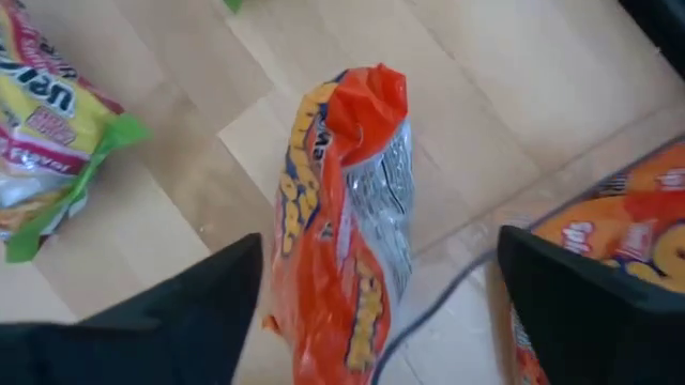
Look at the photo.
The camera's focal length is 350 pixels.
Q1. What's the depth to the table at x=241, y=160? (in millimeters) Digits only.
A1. 205

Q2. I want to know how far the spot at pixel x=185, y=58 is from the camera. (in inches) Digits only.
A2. 8.2

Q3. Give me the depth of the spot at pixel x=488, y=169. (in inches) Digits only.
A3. 7.8

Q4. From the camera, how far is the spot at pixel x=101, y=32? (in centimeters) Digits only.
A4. 21.0

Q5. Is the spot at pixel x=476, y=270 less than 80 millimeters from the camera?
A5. No.

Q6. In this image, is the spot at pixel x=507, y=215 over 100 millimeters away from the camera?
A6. Yes.

